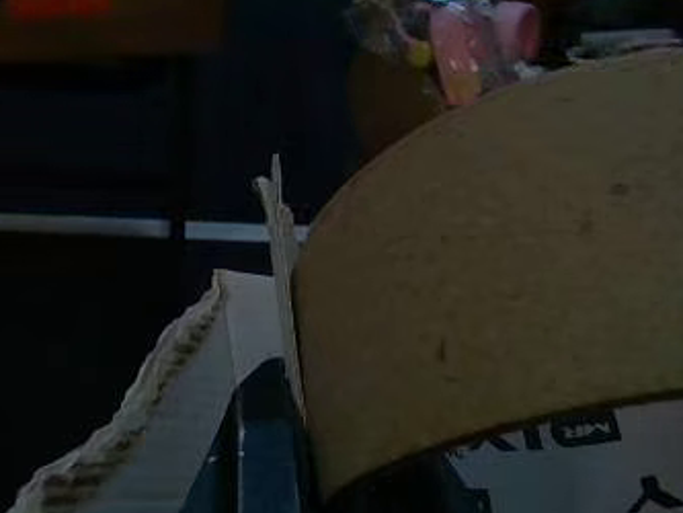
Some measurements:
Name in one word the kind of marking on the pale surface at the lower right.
Lettering
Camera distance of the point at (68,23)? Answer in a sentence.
The depth is 75.2 cm.
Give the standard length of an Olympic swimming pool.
50 metres
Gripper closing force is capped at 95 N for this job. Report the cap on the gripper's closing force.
The gripper's closing force is capped at 95 N.
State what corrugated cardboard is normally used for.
Making boxes and packaging
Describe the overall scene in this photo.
A dim close-up shows a large curved brown surface, like the inside of a cardboard ring or tape roll, beside a torn piece of corrugated cardboard. Dark gripper-like parts are at the bottom, and part of some dark printed lettering shows on a pale surface at the lower right. Pink items and some shiny clear wrapping sit near the top against a dark background.
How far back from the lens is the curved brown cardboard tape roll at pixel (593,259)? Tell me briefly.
Looks like 6.5 cm.
